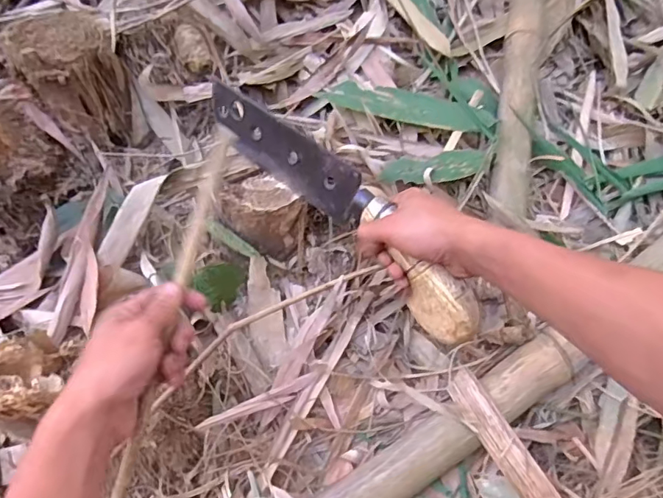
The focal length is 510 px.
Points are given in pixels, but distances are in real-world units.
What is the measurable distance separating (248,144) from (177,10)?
11.60 inches

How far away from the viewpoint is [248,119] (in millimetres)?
571

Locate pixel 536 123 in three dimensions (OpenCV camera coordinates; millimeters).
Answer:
(298, -182, 731)

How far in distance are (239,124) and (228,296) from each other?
0.652ft

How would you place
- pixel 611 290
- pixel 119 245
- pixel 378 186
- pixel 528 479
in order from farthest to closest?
pixel 378 186 → pixel 119 245 → pixel 528 479 → pixel 611 290

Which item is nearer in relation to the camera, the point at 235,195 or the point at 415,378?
the point at 235,195

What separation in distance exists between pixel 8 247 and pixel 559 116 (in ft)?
2.624

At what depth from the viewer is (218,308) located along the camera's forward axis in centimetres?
60.7

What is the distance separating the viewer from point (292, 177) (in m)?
0.558

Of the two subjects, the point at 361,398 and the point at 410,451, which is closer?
the point at 410,451

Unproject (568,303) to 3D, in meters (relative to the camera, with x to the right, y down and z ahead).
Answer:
(0.169, 0.039, 0.357)

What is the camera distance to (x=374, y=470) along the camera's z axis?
536 millimetres

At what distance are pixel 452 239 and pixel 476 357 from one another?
0.943ft

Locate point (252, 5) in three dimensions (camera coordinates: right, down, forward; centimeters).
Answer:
(-12.5, -38.3, 80.2)

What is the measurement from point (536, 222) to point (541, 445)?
0.281 m

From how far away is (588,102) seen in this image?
78.0 centimetres

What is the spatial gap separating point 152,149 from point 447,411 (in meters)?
0.532

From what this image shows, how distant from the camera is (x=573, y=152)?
750 mm

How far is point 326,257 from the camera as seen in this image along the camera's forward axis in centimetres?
65.1

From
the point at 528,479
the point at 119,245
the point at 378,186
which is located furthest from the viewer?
the point at 378,186

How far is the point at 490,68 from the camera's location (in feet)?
2.631

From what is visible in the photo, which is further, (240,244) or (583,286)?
(240,244)

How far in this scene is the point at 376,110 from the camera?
0.716m
